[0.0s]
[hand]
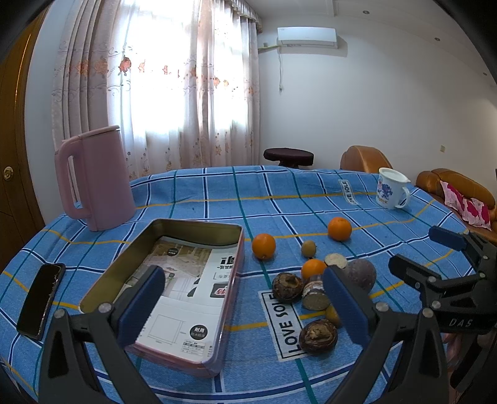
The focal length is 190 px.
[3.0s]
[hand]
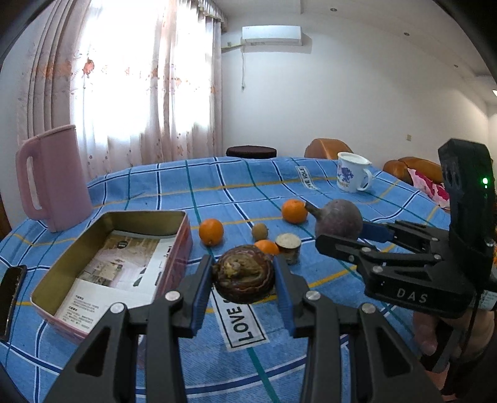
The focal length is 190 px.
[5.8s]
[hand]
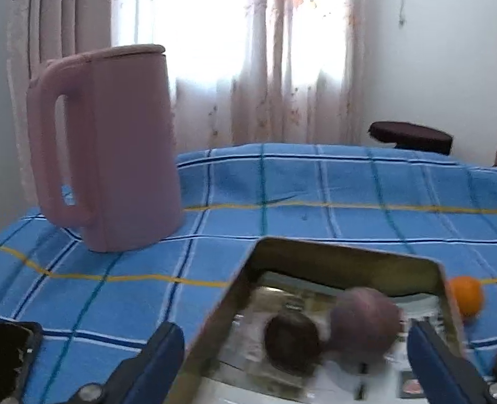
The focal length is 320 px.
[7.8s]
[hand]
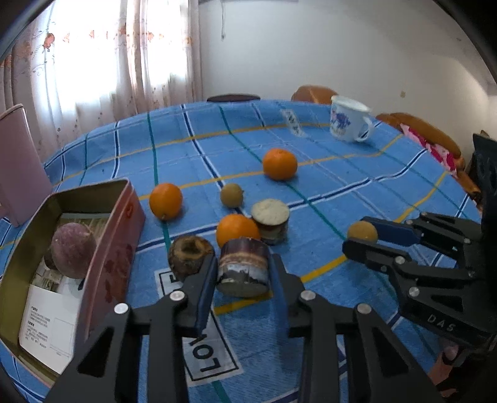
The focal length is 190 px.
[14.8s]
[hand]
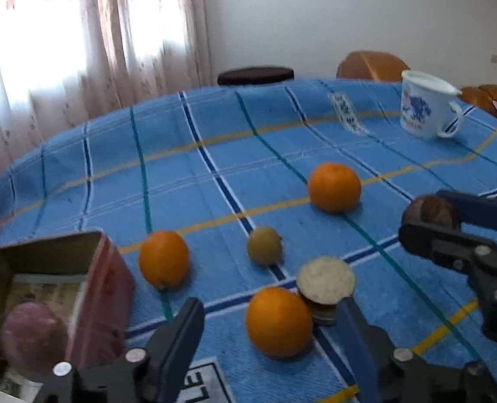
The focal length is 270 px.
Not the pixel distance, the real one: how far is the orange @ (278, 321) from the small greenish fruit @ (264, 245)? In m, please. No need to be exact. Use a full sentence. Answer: As the crow flies, the orange @ (278, 321) to the small greenish fruit @ (264, 245) is 0.06 m.
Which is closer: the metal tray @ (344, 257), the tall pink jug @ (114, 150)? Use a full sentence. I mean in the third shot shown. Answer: Looking at the metal tray @ (344, 257) and the tall pink jug @ (114, 150), what sits nearer the lens is the metal tray.
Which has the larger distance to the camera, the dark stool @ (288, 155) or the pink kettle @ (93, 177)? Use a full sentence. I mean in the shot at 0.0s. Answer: When the dark stool @ (288, 155) and the pink kettle @ (93, 177) are compared by camera distance, the farther is the dark stool.
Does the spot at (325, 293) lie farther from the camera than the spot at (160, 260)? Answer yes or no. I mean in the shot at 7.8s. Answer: no
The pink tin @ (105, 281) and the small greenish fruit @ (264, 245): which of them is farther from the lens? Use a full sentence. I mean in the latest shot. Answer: Comparing the pink tin @ (105, 281) with the small greenish fruit @ (264, 245), the object at greater depth is the small greenish fruit.
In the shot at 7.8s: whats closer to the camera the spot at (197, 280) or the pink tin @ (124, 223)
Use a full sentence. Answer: Between the spot at (197, 280) and the pink tin @ (124, 223), the lens is nearest to the spot at (197, 280).
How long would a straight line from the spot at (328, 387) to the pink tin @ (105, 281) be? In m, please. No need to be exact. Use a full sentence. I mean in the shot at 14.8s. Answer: The segment joining the spot at (328, 387) and the pink tin @ (105, 281) has a length of 0.14 m.
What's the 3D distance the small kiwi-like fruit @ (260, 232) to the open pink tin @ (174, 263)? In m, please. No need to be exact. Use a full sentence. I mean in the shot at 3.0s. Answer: From the small kiwi-like fruit @ (260, 232) to the open pink tin @ (174, 263) it is 0.13 m.
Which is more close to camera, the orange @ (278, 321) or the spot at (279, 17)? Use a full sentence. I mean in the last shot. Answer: From the camera's viewpoint, the closer of the orange @ (278, 321) and the spot at (279, 17) is the orange @ (278, 321).
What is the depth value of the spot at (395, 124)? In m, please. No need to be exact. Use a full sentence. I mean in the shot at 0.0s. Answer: Seen from the camera, the spot at (395, 124) lies at a depth of 1.72 m.
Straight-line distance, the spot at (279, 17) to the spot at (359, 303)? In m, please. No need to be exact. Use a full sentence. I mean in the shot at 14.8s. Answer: The distance from the spot at (279, 17) to the spot at (359, 303) is 2.53 m.
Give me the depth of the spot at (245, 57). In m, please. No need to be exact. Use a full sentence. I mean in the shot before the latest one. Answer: Judging by eye, the spot at (245, 57) is 1.80 m from the camera.
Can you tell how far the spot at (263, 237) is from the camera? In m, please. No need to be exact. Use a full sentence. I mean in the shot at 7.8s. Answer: The camera sees the spot at (263, 237) at a depth of 0.16 m.
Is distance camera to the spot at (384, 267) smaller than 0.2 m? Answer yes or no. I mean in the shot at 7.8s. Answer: yes
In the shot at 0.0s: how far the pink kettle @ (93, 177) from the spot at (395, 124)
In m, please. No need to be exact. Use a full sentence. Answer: The 3D distance between the pink kettle @ (93, 177) and the spot at (395, 124) comes to 2.96 m.
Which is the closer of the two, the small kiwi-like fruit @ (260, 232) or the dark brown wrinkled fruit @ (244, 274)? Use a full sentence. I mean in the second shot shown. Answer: From the camera's viewpoint, the closer of the small kiwi-like fruit @ (260, 232) and the dark brown wrinkled fruit @ (244, 274) is the dark brown wrinkled fruit.
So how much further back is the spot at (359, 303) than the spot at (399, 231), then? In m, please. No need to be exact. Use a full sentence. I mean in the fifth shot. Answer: With the spot at (399, 231) set to zero depth, the spot at (359, 303) sits at 0.03 m.
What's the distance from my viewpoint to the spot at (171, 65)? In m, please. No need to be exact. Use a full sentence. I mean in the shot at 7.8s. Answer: From where the picture was taken, the spot at (171, 65) is about 1.39 m away.
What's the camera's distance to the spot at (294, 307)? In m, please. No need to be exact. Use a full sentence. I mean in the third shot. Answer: The distance between the lens and the spot at (294, 307) is 0.24 m.
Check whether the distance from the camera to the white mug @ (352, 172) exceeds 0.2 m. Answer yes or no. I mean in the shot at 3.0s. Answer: yes
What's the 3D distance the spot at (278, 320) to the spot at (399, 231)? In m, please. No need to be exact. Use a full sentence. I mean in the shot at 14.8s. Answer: Between the spot at (278, 320) and the spot at (399, 231), the distance is 0.08 m.
